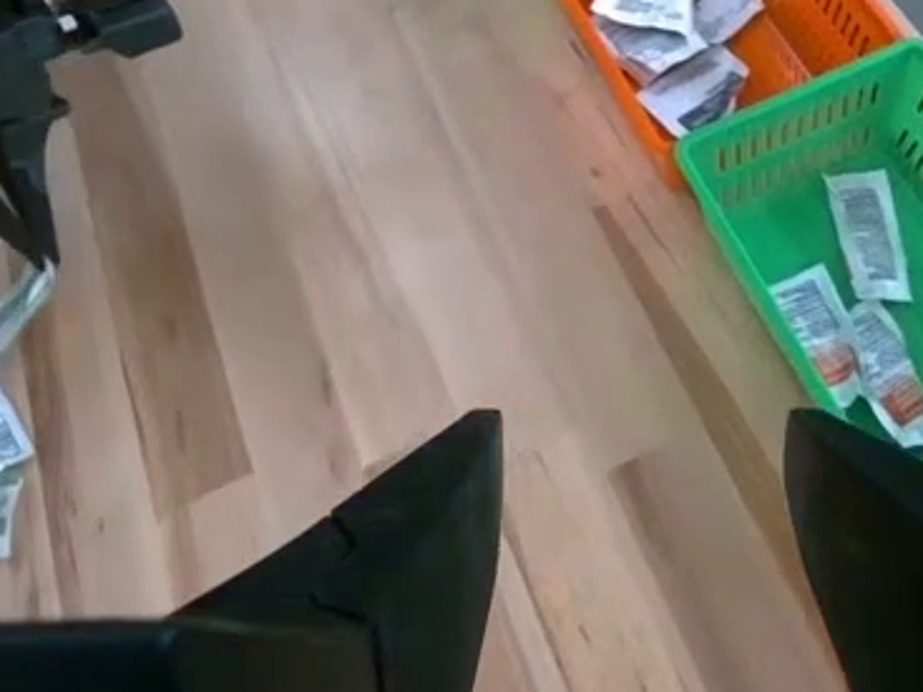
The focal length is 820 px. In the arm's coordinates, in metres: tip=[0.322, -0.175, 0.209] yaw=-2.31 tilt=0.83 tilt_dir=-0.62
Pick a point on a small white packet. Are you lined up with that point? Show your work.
Small white packet: pixel (891, 383)
Spot straight below the gripper: (680, 611)
Error right in the image ≈ 0.085 m
Error up in the image ≈ 0.080 m
Image right, in the arm's axes = (cos(yaw), sin(yaw)) = (cos(-2.31), sin(-2.31)) = (-0.674, -0.739)
Image up, in the arm's axes = (-sin(yaw), cos(yaw)) = (0.739, -0.674)
Move = error right × image right + error up × image up = 0.085 × (-0.674, -0.739) + 0.080 × (0.739, -0.674) = (0.002, -0.117) m
New position = tip + move = (0.322, -0.175) + (0.002, -0.117) = (0.324, -0.292) m
Distance to move = √(0.002² + (-0.117)²) = 0.117 m
Lined up (within 0.02 m)? 0.117 ≥ 0.02, so no
